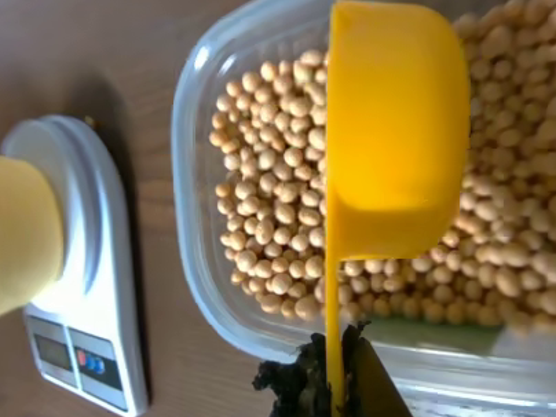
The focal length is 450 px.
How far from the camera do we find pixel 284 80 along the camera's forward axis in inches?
6.39

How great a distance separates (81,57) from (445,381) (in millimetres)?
355

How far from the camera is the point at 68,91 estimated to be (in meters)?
0.380

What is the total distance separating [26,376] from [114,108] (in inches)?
12.61

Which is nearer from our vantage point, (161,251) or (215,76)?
(215,76)

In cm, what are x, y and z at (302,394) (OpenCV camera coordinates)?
(0.4, 3.2, 7.5)

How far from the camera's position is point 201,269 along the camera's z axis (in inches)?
6.68

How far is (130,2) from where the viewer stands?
0.315 metres

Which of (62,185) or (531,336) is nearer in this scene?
(531,336)

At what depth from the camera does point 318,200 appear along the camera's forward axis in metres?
0.156

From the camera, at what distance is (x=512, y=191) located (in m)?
0.124

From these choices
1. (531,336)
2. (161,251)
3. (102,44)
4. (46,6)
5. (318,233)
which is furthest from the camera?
(46,6)

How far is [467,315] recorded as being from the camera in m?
0.129

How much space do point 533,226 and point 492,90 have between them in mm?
41

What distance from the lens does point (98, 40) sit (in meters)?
0.345

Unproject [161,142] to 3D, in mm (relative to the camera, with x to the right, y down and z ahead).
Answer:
(-75, -43, 303)

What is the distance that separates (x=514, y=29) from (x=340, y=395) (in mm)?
106
